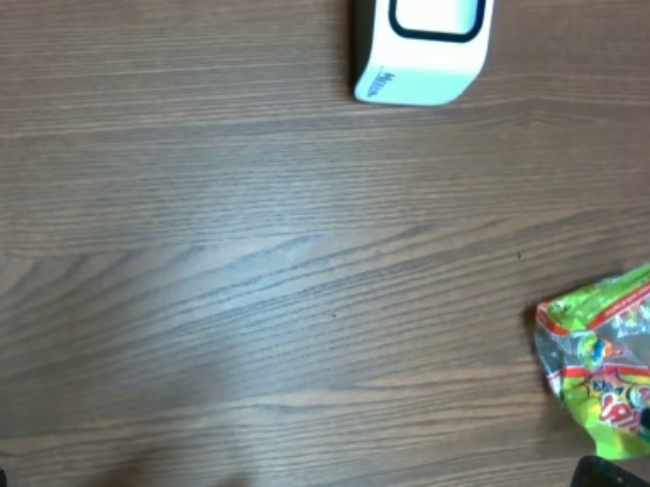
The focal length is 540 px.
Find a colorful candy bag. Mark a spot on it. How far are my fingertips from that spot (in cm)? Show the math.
Where the fingertips would meet: pixel (275, 485), depth ≈ 9.5 cm
Colorful candy bag: pixel (608, 351), depth ≈ 44.5 cm
Forward = object depth - fingertip depth = 44.5 - 9.5 = 35.0 cm
Right of the fingertips ≈ 27.7 cm
Down from the fingertips ≈ 1.2 cm
Total distance = √(forward² + right² + down²) = √(35.0² + 27.7² + 1.2²) = 44.7 cm
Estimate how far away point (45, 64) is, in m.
0.389
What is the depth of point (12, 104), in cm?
38.4
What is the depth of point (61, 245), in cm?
38.7
